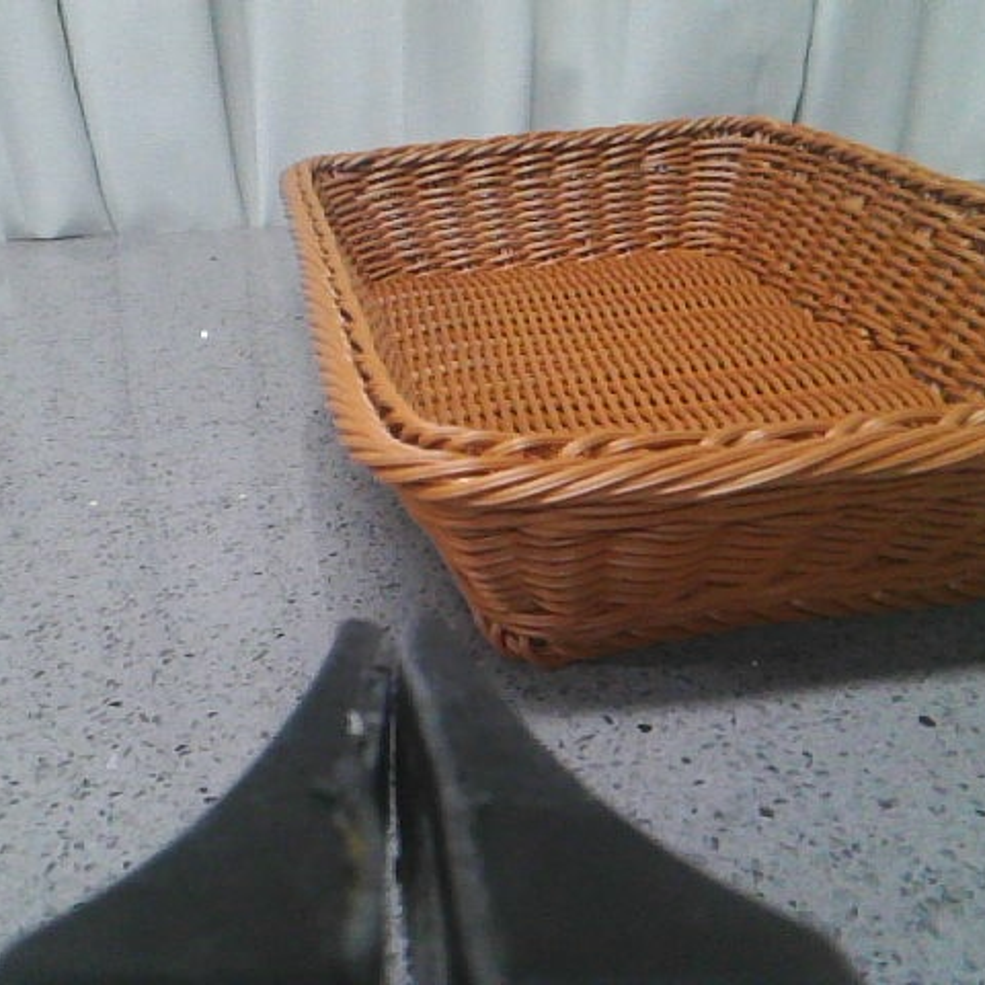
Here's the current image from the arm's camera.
Q: The gripper tips — how far from the brown basket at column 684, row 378 in metres?
A: Distance from the claw tips to the brown basket is estimated at 0.267 m.
